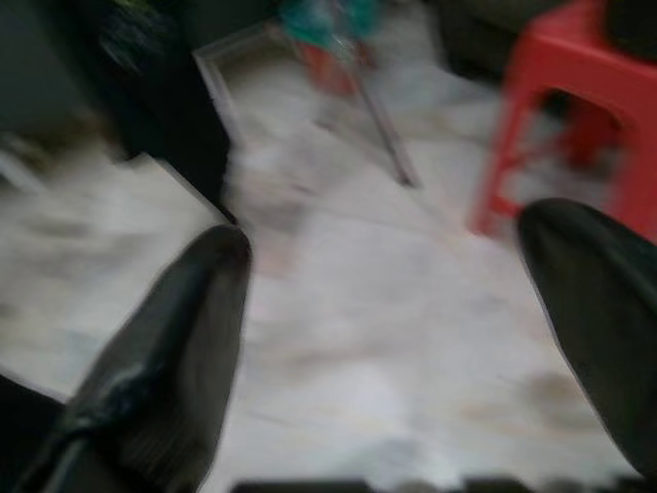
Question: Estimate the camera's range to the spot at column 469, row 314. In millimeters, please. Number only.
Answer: 818

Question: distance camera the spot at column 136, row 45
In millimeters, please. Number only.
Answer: 663

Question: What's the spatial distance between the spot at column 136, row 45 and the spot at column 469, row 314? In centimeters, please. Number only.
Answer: 76.3

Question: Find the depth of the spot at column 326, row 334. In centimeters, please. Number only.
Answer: 84.7

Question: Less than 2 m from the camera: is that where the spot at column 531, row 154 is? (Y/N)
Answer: Y

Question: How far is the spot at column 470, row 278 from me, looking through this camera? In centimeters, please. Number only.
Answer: 86.0

